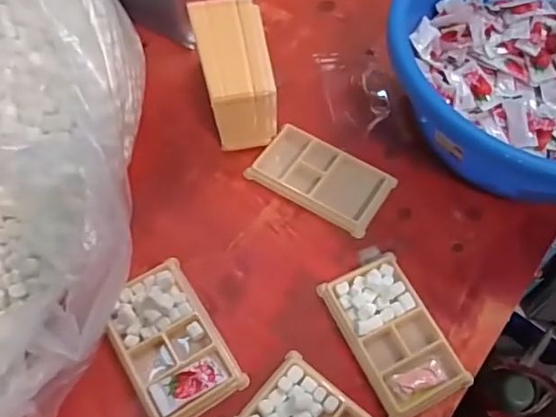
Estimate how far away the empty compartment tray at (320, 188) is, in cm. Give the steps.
Endpoints: (265, 147), (379, 210)
True span ≈ 13.4 cm
Span in the image = √((379 - 265)² + (210 - 147)²) = 130 px
Focal length ≈ 520 px
Distance = focal length × true span / span in the image = 520 × 13.4 / 130 = 53.6 cm
